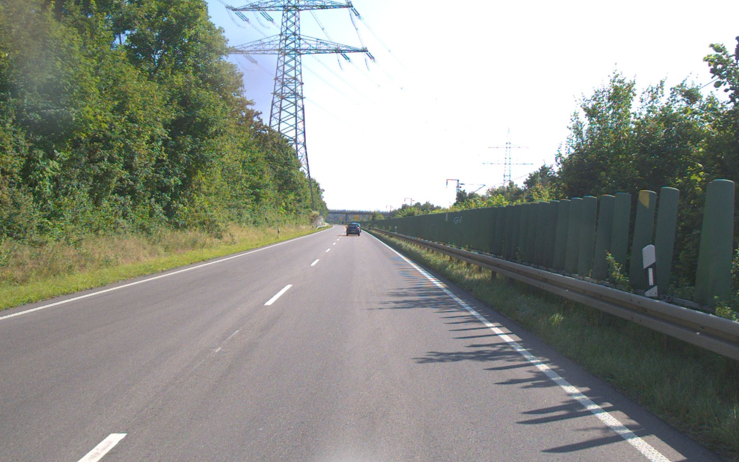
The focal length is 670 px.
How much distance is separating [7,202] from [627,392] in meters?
17.8

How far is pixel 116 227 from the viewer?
87.4 ft

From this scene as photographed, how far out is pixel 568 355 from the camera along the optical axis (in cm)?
804

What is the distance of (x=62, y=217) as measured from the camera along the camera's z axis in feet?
71.8

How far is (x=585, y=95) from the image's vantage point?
699 inches

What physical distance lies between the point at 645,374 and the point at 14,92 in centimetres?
1822

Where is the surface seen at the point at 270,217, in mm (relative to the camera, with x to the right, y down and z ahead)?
(-10672, -1359, 72943)

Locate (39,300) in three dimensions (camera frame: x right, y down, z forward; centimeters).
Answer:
(-622, 124, 1279)

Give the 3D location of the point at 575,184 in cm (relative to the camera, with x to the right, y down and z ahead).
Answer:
(532, -115, 1732)

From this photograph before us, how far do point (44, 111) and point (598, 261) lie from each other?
1697 centimetres

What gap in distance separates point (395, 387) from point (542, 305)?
5880 millimetres

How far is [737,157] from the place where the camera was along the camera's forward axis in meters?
10.1

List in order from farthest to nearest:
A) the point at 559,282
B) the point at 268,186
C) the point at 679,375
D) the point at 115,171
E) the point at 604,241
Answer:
the point at 268,186 > the point at 115,171 > the point at 559,282 > the point at 604,241 > the point at 679,375

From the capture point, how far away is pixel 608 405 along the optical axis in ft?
19.1

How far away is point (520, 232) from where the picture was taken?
49.0 feet

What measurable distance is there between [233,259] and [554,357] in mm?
21300

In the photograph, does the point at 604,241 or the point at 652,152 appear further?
the point at 652,152

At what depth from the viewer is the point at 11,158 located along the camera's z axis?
17695mm

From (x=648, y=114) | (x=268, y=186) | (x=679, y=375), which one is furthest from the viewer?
(x=268, y=186)

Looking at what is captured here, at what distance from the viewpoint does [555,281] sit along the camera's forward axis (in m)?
11.1

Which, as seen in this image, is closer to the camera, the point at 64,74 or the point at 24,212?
the point at 24,212

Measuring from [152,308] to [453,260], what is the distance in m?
14.8

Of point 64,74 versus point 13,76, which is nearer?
point 13,76
